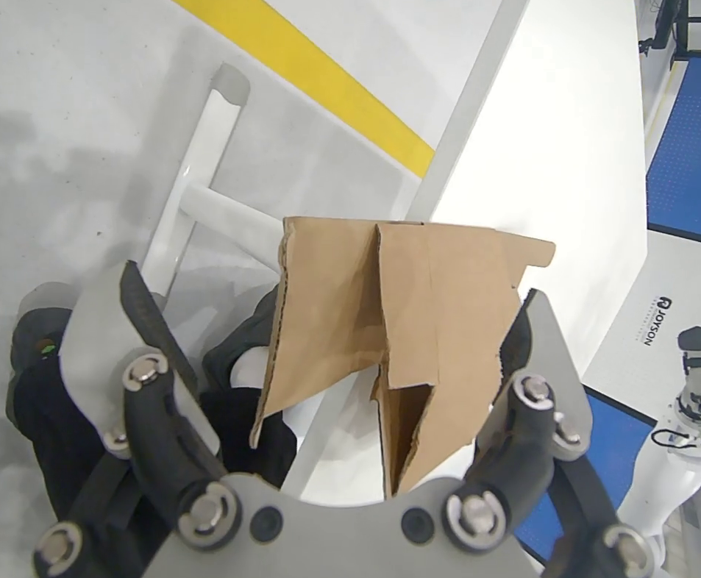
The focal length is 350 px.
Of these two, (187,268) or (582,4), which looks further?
(187,268)

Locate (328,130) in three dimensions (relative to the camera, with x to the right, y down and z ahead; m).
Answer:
(-0.053, -0.379, 0.826)

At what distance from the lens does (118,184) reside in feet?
1.907

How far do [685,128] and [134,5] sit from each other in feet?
13.089

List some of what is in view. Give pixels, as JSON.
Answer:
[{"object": "carton", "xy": [411, 309]}]

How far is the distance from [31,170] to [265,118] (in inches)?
16.28

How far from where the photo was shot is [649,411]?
103.41 inches

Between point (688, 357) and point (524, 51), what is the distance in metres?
0.722

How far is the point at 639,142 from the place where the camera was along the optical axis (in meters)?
0.403

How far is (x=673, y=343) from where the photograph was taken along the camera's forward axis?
2586 millimetres

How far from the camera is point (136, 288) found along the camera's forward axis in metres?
0.103

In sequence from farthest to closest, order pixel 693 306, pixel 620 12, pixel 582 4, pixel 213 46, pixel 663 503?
pixel 693 306
pixel 663 503
pixel 213 46
pixel 620 12
pixel 582 4

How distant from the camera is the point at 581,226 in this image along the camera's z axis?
359mm

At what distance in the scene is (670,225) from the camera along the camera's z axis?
2.743 metres

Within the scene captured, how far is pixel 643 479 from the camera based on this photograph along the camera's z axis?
27.62 inches

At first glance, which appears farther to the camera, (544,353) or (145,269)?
(145,269)

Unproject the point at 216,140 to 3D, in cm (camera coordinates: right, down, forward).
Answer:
(-25.1, -27.9, 64.2)

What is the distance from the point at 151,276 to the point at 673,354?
3.444 meters
